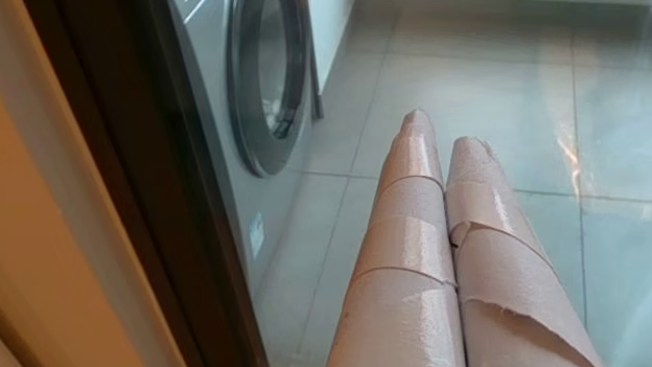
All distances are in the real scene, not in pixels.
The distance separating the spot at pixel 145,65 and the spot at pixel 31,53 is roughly 98 mm.
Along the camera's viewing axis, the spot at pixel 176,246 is 872 mm out.
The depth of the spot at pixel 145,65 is 656 mm.
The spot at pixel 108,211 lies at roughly 810 mm from the camera.
